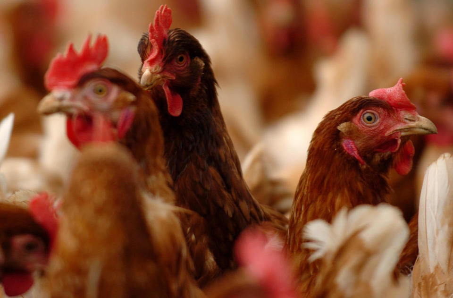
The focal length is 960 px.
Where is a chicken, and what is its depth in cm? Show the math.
Position in the image: (198, 141)
Edge pixels: (156, 13), (234, 266)
Span in the image = sqrt((234 - 156)**2 + (266 - 13)**2) = 265 px
True span ~ 20.0 cm
Distance = focal length * true span / span in the image = 960 * 20.0 / 265 = 72.5 cm
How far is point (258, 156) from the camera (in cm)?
92.8
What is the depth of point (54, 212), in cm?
63.5
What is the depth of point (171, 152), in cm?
72.9
